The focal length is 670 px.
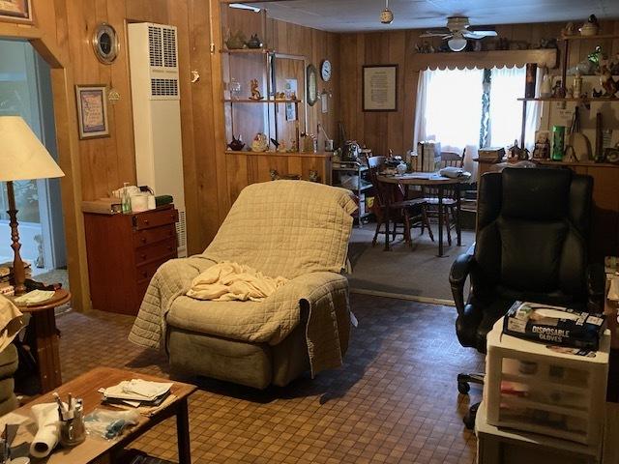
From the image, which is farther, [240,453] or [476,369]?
[476,369]

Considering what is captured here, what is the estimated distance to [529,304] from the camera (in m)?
2.64

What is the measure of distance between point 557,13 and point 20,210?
5413 mm

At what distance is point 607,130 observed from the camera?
13.2 feet

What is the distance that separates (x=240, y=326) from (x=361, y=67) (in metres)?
5.92

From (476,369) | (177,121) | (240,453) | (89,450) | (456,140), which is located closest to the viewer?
(89,450)

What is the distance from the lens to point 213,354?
337 centimetres

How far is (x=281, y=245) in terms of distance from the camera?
12.6 ft

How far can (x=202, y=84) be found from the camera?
5258 millimetres

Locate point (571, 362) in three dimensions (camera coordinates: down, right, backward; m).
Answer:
(0.45, 0.91, -2.32)

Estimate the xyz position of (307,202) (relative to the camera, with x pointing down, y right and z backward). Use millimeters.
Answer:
(-171, -14, -3871)

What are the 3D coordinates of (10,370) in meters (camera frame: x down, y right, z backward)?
(0.62, -1.34, -2.99)

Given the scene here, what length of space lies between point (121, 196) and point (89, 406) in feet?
7.85

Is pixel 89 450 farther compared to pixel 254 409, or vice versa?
pixel 254 409

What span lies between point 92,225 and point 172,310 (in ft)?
5.05

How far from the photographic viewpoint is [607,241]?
3.96 meters

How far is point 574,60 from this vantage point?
715cm

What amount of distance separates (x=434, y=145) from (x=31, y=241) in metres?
4.50

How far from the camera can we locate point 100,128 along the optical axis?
4.75 m

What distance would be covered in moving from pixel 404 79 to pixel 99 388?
648 centimetres

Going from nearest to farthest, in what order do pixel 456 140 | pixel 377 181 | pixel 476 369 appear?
pixel 476 369 < pixel 377 181 < pixel 456 140

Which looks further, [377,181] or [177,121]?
[377,181]

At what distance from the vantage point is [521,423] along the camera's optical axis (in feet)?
8.00
